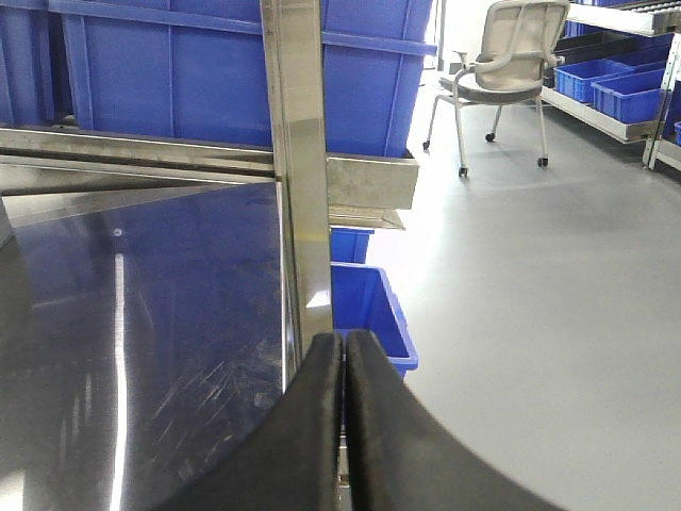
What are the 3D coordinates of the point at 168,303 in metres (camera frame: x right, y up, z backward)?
(-0.132, -0.050, -0.415)

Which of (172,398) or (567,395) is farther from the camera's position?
(567,395)

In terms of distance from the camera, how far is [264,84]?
2.287 ft

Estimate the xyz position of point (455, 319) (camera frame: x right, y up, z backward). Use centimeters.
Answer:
(38.7, -26.2, -172.2)

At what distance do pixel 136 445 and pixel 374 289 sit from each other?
3.310ft

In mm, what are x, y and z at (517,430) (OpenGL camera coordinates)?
(442, -468, -1299)

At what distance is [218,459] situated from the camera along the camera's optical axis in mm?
282

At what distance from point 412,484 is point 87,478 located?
10.52 inches

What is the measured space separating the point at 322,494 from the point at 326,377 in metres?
0.03

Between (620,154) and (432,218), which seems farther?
(620,154)

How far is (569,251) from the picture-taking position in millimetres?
2114

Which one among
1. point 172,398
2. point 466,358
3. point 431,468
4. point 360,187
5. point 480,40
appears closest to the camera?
point 431,468

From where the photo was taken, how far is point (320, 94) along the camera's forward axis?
60.9cm

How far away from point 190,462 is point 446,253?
1.92m

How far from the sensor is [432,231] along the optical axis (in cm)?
230.3

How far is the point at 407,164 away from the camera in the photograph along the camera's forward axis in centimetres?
72.2

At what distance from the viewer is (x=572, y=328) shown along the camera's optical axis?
1.66m

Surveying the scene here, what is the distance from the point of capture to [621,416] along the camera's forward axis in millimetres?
1330

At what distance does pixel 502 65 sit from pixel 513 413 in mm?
1903

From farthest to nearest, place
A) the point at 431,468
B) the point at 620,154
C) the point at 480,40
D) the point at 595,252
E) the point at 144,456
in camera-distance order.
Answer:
the point at 620,154, the point at 480,40, the point at 595,252, the point at 144,456, the point at 431,468

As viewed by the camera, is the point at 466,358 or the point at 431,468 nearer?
the point at 431,468

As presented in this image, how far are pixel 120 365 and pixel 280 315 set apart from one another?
114 millimetres

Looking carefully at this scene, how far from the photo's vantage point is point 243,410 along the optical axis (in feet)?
1.03
